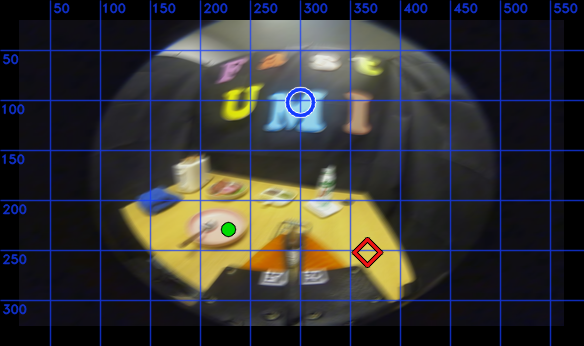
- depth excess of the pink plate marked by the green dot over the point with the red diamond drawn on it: 8 cm.
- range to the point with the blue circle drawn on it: 69 cm.
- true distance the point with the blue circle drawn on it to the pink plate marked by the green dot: 79 cm.
